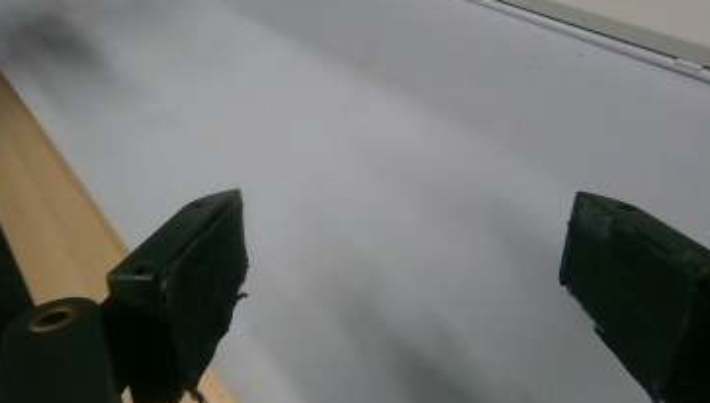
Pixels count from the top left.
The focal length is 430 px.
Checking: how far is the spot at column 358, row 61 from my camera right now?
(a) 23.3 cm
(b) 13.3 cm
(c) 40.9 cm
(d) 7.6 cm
(a)

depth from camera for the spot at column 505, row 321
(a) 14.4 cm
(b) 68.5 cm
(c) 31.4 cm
(a)

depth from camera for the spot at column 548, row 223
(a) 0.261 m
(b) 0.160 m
(b)

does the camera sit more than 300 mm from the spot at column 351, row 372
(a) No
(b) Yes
(a)

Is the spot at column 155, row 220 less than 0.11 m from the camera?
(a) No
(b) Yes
(a)

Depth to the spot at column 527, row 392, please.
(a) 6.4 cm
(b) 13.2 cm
(b)

